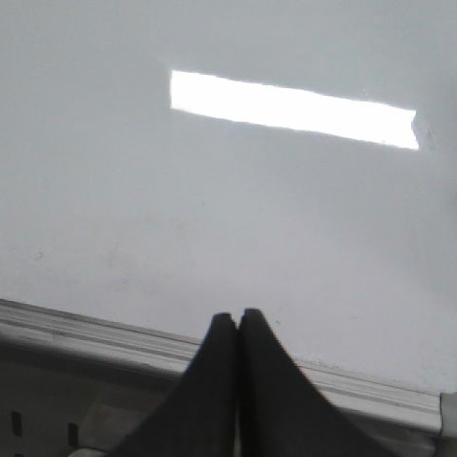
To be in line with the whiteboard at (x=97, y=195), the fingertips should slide 3 in left.
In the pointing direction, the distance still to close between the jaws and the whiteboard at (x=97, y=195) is 6 in.
